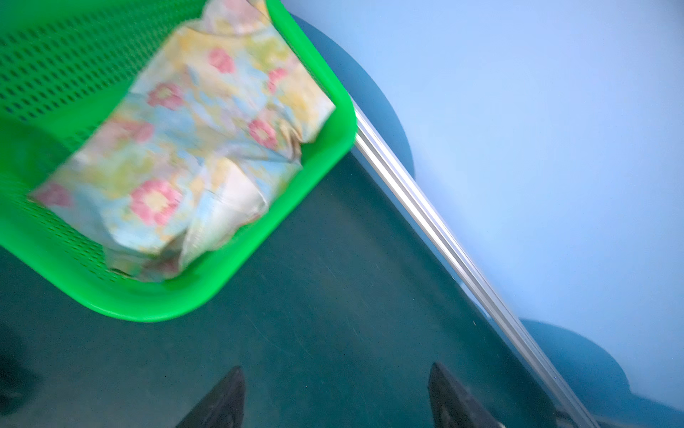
If the image were rotated by two quarter turns, would the cloth at pixel (184, 167) sit on the right or left? Format: JSON
Answer: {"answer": "right"}
If only the right half of the picture were kept, would the cloth at pixel (184, 167) be cropped out? Format: JSON
Answer: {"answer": "yes"}
